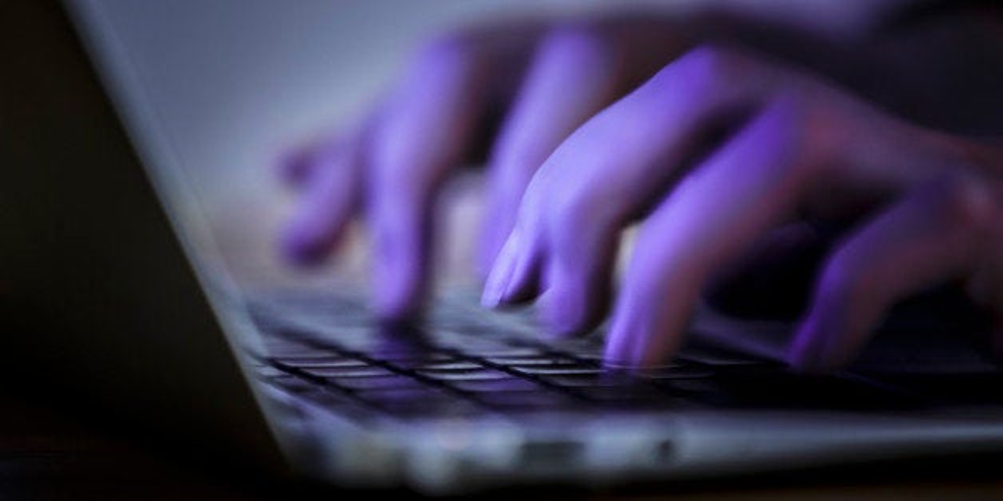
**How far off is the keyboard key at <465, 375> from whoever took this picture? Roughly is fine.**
34 centimeters

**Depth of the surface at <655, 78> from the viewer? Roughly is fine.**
34 centimeters

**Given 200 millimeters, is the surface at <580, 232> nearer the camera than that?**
No

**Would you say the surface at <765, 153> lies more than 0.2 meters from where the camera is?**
Yes

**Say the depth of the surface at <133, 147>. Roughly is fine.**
29 centimeters

